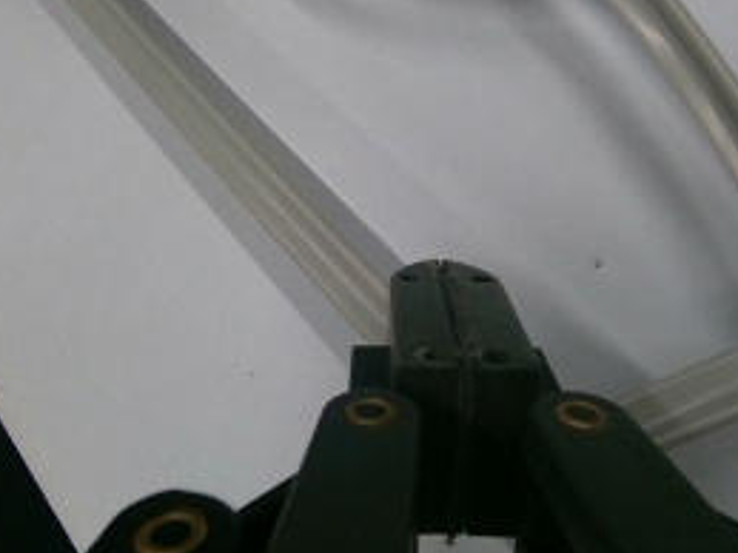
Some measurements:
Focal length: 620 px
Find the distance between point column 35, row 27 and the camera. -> I'd say 7.2 in.
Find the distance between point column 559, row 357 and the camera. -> I'd say 4.9 in.
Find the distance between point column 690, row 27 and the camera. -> I'd say 5.4 in.
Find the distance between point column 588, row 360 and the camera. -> I'd say 4.8 in.
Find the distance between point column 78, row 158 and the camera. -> I'd say 6.5 in.
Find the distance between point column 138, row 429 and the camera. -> I'd say 5.5 in.
